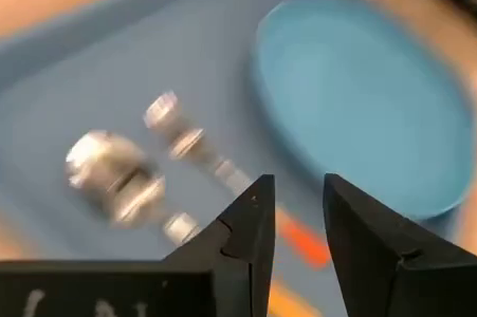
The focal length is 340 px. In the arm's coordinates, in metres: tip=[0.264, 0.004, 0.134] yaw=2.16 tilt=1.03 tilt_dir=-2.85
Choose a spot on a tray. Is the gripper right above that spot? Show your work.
Tray: pixel (68, 79)
Where the gripper would land: (189, 283)
Gap right in the picture ≈ -0.108 m
Gap up in the picture ≈ 0.130 m
Picture right, in the arm's axes = (cos(yaw), sin(yaw)) = (cos(2.16), sin(2.16)) = (-0.556, 0.831)
Picture up, in the arm's axes = (-sin(yaw), cos(yaw)) = (-0.831, -0.556)
Move = gap right × picture right + gap up × picture up = -0.108 × (-0.556, 0.831) + 0.130 × (-0.831, -0.556) = (-0.048, -0.162) m
Goal = tip + move = (0.264, 0.004) + (-0.048, -0.162) = (0.216, -0.158) m
Distance to move = √((-0.048)² + (-0.162)²) = 0.169 m
Lined up (within 0.02 m)? 0.169 ≥ 0.02, so no
